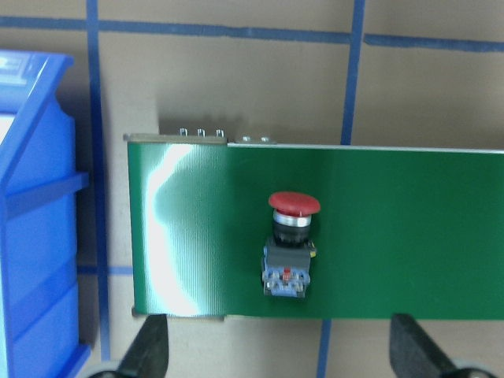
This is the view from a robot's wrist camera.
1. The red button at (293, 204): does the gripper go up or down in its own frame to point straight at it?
Up.
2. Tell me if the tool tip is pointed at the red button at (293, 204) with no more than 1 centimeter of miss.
No.
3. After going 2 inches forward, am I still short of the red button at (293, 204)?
Yes.
